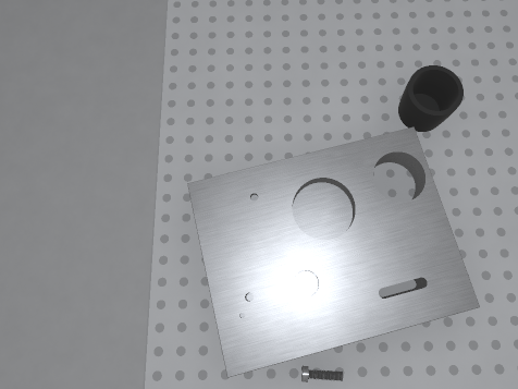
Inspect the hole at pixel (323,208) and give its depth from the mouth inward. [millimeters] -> 16 mm
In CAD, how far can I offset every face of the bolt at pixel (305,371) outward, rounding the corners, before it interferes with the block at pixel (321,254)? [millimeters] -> 10 mm
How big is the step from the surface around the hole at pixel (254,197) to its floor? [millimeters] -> 6 mm
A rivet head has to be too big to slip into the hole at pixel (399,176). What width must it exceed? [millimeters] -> 46 mm
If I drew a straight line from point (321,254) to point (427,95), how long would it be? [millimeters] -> 198 mm
